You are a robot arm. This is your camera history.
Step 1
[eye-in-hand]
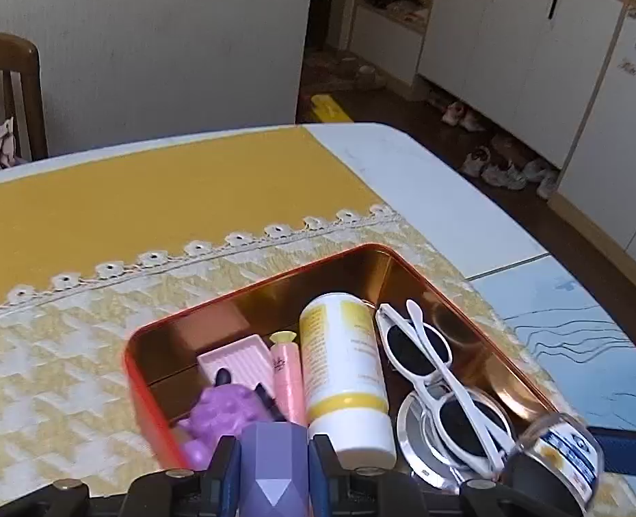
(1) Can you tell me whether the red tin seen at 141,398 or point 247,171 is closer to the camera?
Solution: the red tin seen at 141,398
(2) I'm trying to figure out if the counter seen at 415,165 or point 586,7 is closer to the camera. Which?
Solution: the counter seen at 415,165
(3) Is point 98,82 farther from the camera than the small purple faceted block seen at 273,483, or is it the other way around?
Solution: point 98,82
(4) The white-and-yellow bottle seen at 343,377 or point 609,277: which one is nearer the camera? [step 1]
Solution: the white-and-yellow bottle seen at 343,377
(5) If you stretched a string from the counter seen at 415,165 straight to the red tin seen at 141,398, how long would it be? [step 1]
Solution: 42.7cm
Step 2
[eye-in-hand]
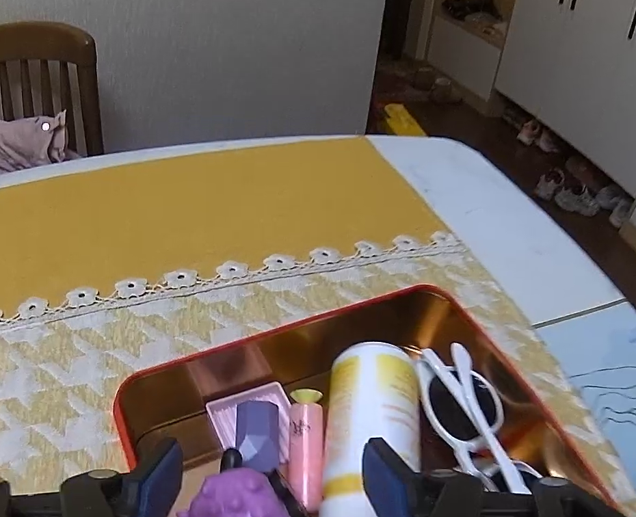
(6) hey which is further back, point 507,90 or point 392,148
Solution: point 507,90
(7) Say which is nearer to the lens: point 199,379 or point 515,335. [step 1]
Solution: point 199,379
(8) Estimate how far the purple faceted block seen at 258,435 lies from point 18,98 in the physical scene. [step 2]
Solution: 98.7cm
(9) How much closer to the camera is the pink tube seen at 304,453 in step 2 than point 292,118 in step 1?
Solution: 120.4cm
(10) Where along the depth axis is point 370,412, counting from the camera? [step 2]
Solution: 22.3cm
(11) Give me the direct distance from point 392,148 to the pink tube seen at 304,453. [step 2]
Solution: 37.8cm
